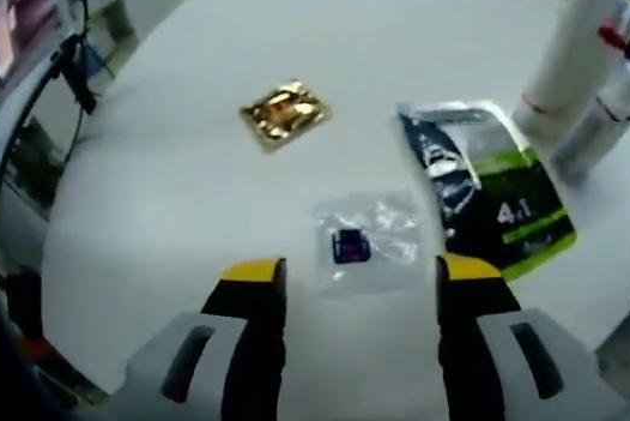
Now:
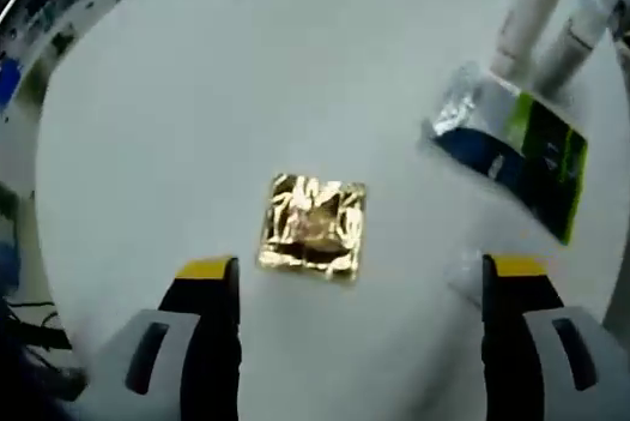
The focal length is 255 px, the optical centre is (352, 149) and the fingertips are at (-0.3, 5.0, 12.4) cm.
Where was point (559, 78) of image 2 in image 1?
[575, 151]
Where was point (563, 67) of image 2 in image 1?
[582, 140]
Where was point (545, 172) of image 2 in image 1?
[492, 215]
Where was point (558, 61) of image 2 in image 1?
[580, 133]
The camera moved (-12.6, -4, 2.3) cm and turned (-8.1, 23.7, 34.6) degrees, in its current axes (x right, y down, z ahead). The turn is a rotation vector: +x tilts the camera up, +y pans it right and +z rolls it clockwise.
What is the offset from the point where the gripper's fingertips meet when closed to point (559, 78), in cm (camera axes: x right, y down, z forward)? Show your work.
Match in image 1: (575, 151)
Lens distortion: too large to triangulate
Depth ≈ 17.9 cm
Right of the camera ≈ 20.2 cm
Down from the camera ≈ -6.9 cm
Offset = (right, down, depth) - fingertips = (20.2, -6.9, 17.9) - (-0.3, 5.0, 12.4) = (20.5, -11.9, 5.5) cm
Between the fingers? no
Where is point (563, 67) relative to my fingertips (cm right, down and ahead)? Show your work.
Match in image 1: (582, 140)
Lens distortion: too large to triangulate
Depth ≈ 16.8 cm
Right of the camera ≈ 19.8 cm
Down from the camera ≈ -7.7 cm
Offset = (right, down, depth) - fingertips = (19.8, -7.7, 16.8) - (-0.3, 5.0, 12.4) = (20.1, -12.7, 4.4) cm
Between the fingers? no
